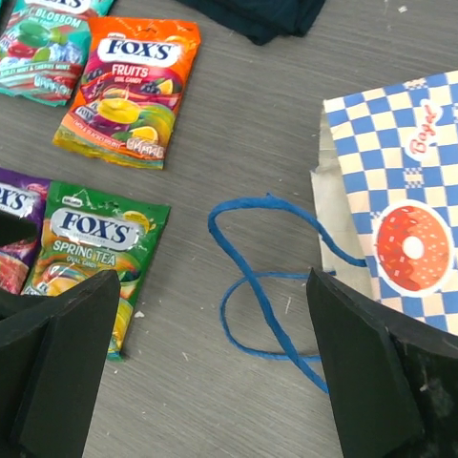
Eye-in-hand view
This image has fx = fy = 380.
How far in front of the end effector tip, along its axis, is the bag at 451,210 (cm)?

Around 5.8 centimetres.

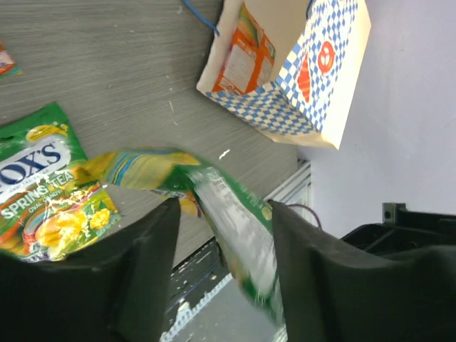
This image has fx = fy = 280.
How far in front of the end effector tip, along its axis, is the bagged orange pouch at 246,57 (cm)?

Around 38.7 centimetres.

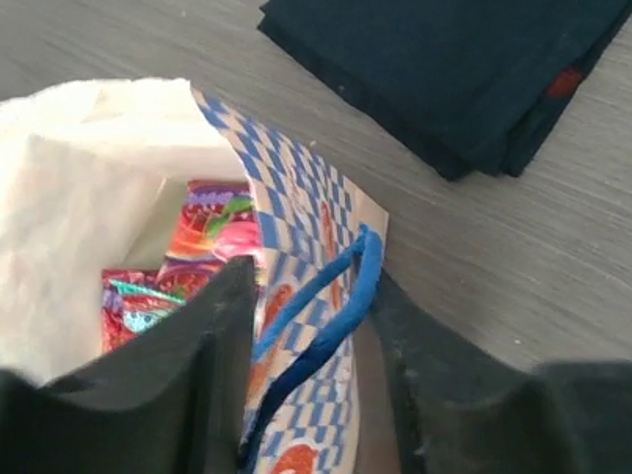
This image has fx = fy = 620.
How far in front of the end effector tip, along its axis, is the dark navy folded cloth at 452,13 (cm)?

Around 30.8 centimetres.

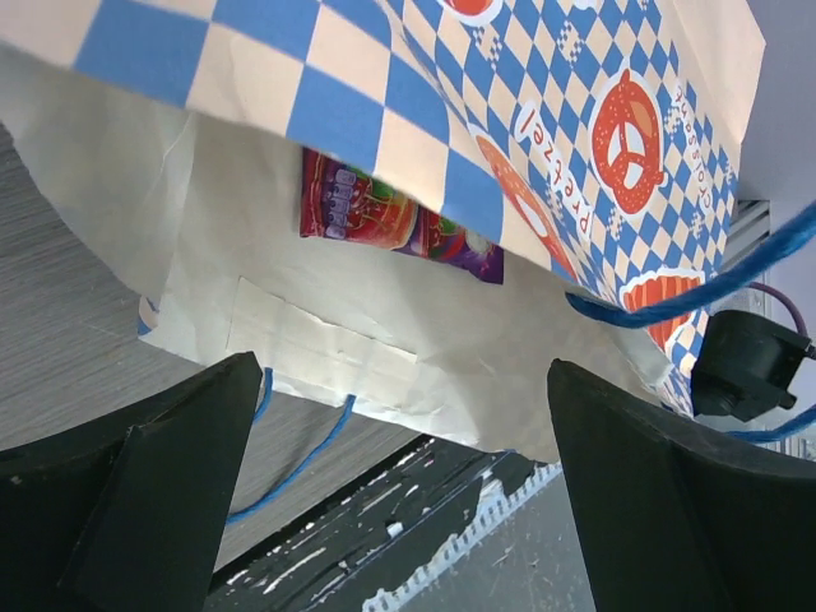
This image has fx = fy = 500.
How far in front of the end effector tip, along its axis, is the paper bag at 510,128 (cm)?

Around 3.6 centimetres.

